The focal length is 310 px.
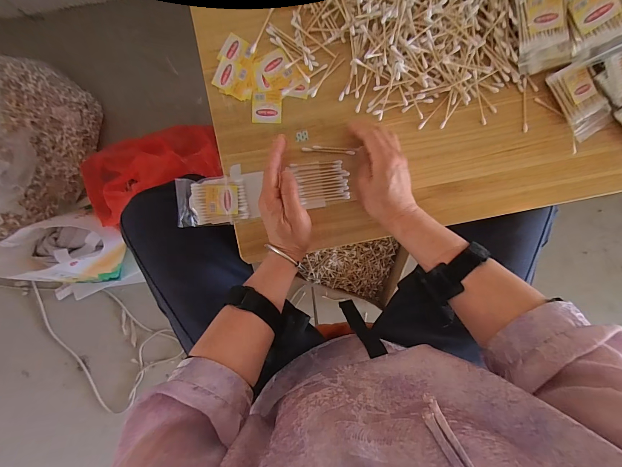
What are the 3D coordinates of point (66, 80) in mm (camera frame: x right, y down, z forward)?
(-655, -411, 828)

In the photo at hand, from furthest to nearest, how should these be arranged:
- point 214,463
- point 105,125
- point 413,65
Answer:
point 105,125
point 413,65
point 214,463

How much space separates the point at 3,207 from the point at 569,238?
1438 millimetres

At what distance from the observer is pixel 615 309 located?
924mm

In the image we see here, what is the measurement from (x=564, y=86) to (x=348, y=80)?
281 millimetres

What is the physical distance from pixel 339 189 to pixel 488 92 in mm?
241

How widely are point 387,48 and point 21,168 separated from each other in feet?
2.580

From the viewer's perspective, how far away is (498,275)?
0.303 metres

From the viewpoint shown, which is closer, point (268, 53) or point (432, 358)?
point (432, 358)

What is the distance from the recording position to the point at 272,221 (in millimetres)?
365

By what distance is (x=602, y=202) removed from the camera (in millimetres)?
931

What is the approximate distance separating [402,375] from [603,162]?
0.432 m

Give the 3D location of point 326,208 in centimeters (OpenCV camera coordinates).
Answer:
(2.1, -3.6, 43.4)

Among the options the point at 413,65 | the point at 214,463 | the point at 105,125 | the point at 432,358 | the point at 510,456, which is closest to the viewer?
the point at 510,456

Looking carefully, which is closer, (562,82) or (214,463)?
(214,463)

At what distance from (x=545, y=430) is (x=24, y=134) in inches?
43.63

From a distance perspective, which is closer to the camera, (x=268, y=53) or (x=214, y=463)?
(x=214, y=463)

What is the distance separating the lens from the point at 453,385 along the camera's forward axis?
258 mm

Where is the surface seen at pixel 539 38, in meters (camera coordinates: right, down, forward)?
(0.286, -0.243, 0.386)

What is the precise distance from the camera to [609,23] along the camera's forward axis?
0.371 meters

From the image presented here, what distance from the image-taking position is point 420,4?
0.392 m

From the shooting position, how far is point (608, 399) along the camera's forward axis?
0.216 metres

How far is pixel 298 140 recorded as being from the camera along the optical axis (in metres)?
0.426
